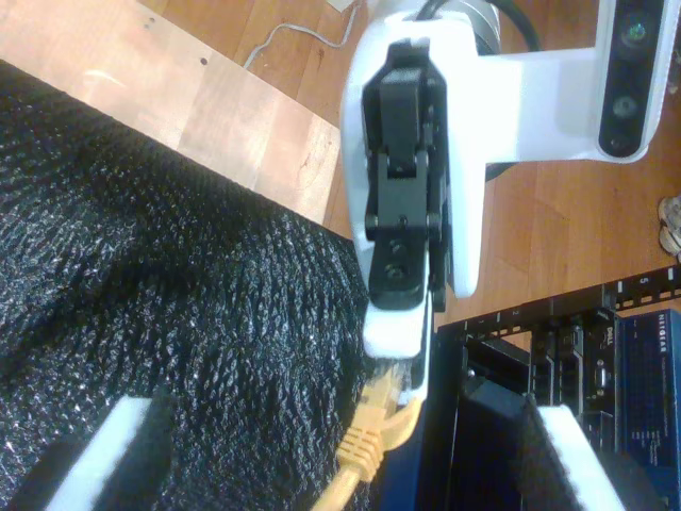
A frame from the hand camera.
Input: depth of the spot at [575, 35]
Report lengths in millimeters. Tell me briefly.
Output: From the viewpoint of this photo, the spot at [575, 35] is 2414 millimeters away.
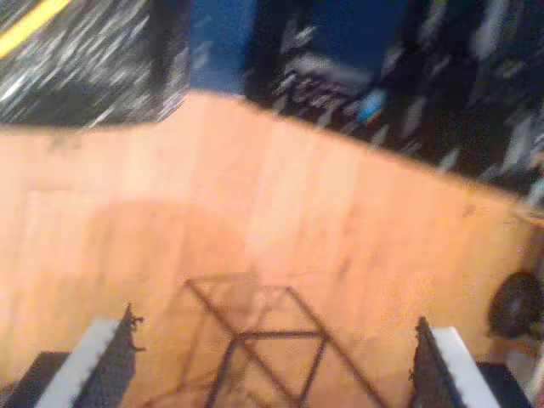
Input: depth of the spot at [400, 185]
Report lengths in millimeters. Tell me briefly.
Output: From the viewpoint of this photo, the spot at [400, 185] is 486 millimeters away.
